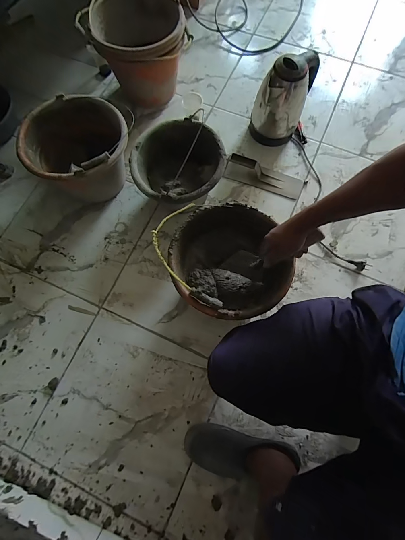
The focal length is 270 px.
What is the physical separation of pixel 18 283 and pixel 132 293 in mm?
352

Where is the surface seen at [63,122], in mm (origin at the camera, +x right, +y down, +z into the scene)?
(-411, -436, 796)

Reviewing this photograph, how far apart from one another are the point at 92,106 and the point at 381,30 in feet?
3.818

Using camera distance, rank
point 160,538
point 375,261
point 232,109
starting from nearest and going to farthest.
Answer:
point 160,538 < point 375,261 < point 232,109

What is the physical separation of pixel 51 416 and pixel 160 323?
0.366m

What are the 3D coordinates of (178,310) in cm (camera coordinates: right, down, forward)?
(-6.9, 11.8, 77.9)

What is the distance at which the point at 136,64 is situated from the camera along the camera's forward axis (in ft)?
2.681

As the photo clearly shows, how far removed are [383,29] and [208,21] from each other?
70.5 centimetres

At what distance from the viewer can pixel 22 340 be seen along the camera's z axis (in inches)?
30.10

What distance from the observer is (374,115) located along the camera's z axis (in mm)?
959

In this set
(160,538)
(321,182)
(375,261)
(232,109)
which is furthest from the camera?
(232,109)

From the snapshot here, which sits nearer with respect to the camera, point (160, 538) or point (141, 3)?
point (160, 538)

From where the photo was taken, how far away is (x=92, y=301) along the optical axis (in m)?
0.795

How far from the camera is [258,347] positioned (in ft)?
1.723

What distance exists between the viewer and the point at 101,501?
25.56 inches

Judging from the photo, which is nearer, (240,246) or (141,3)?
(240,246)

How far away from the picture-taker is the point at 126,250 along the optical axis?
83.6cm

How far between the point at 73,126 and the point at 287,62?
2.074ft

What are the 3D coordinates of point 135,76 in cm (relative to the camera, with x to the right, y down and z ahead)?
(-21.5, -61.7, 86.2)

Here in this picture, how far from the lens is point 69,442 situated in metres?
0.687

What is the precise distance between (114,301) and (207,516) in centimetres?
57.7

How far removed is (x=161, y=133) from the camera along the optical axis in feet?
2.521

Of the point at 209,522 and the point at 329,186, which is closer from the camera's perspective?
the point at 209,522
